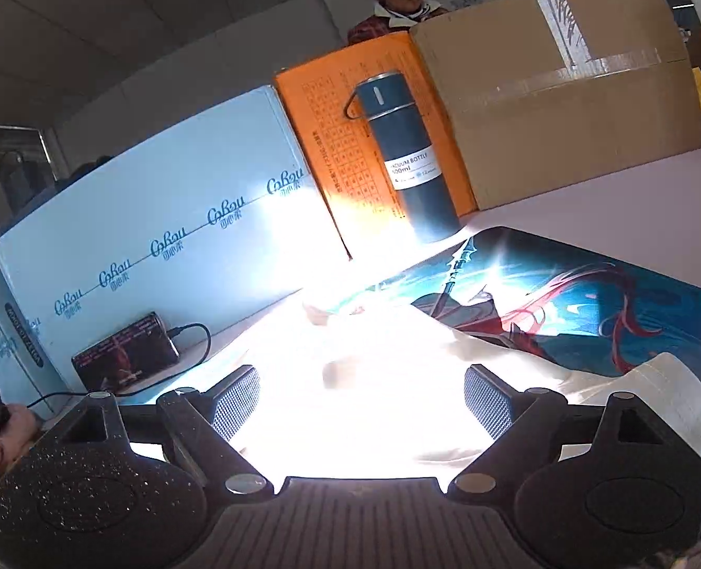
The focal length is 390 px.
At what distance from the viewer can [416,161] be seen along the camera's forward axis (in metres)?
0.435

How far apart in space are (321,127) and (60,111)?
4.066 meters

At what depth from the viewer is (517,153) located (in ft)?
1.509

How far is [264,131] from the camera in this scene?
0.462 meters

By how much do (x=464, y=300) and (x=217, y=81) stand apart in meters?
3.929

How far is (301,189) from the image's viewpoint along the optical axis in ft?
1.619

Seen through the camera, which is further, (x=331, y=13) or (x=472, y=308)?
(x=331, y=13)

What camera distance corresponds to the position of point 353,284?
455mm

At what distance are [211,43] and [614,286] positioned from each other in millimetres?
4169

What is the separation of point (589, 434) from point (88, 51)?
3.612 meters

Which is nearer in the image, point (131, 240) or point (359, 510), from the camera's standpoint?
point (359, 510)

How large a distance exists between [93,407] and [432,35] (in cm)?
51.4

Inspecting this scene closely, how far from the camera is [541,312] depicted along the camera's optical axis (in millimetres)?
250

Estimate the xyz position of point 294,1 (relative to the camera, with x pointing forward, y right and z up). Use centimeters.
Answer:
(320.2, -59.1, 289.7)

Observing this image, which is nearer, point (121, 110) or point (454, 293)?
point (454, 293)

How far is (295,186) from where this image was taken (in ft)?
1.610

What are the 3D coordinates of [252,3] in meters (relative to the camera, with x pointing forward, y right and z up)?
(2.937, -0.953, 2.681)

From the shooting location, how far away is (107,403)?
0.078 m

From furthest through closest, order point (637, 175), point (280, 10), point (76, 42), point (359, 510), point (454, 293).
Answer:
point (280, 10), point (76, 42), point (637, 175), point (454, 293), point (359, 510)

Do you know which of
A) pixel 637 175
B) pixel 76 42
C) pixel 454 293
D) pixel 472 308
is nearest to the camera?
pixel 472 308

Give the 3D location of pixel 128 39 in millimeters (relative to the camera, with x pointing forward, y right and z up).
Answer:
(2425, -1898, 2064)

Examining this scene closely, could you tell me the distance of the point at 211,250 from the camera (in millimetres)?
471

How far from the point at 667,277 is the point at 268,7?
424.2 centimetres
